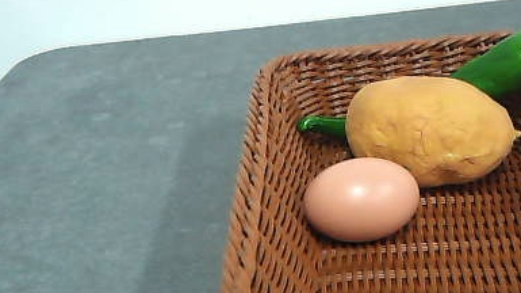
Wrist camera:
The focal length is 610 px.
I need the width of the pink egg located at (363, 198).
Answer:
42mm.
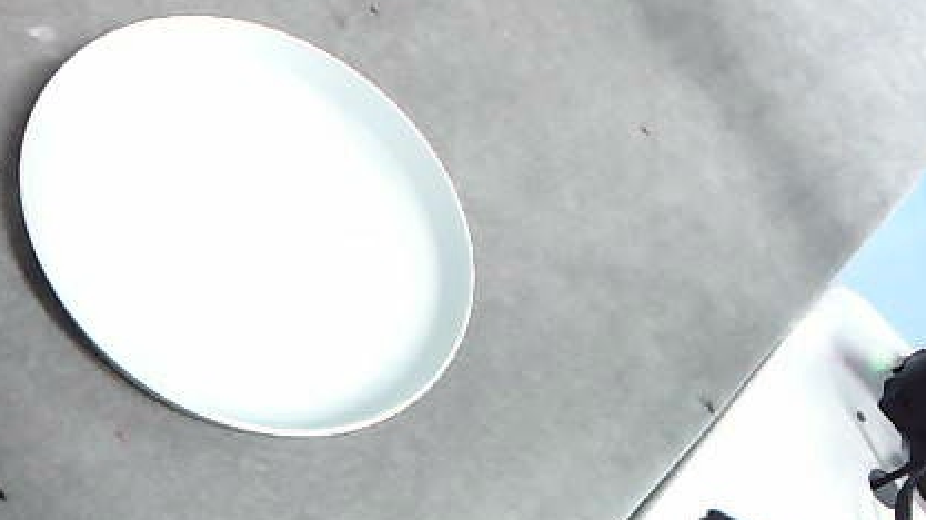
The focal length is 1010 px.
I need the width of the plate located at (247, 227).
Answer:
187mm.
